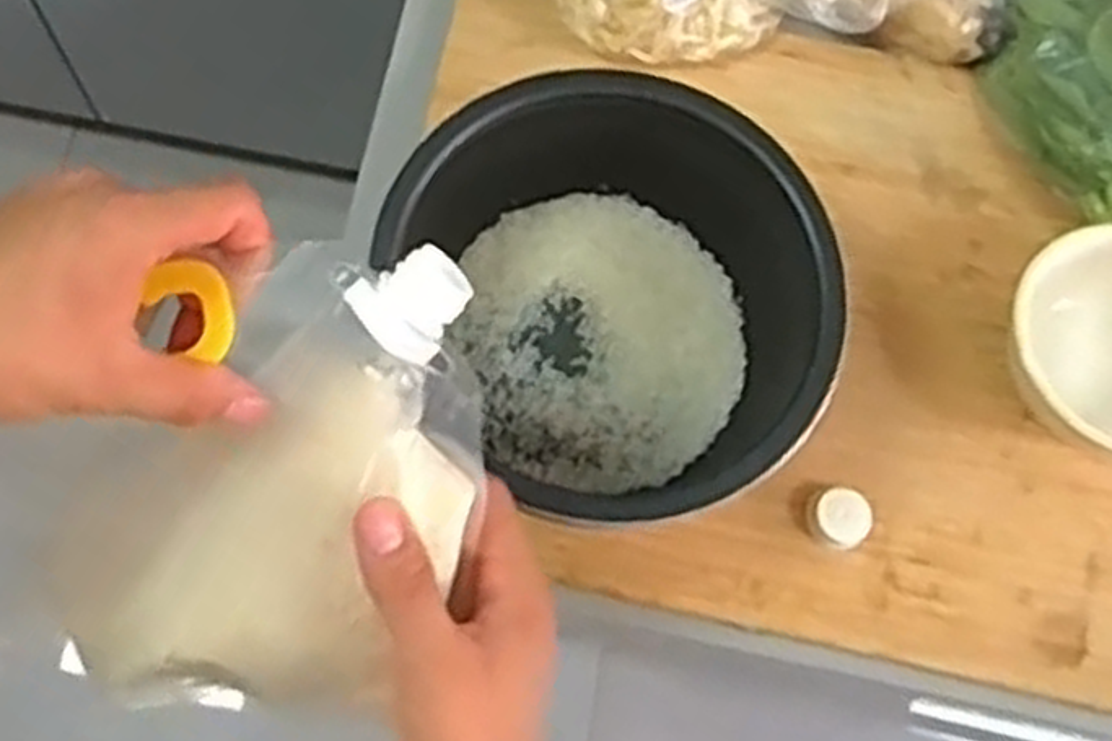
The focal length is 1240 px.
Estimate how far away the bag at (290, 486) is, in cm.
48.0
